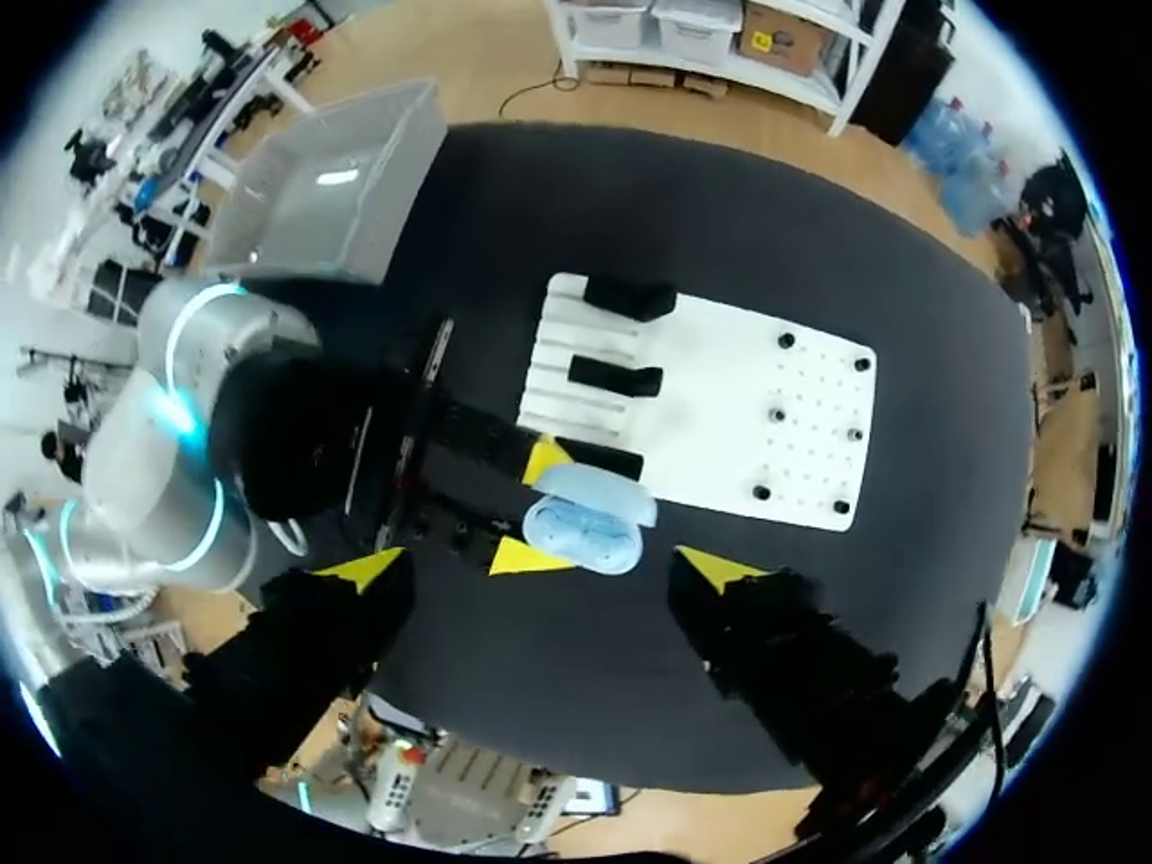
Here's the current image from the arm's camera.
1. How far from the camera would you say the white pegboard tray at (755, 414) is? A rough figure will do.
Approx. 26 cm
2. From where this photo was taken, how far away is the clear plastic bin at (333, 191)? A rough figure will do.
Approx. 37 cm
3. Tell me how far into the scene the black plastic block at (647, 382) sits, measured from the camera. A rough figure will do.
Approx. 25 cm
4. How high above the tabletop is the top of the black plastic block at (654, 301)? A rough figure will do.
Approx. 4 cm
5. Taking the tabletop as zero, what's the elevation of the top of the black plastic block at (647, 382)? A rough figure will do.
Approx. 4 cm
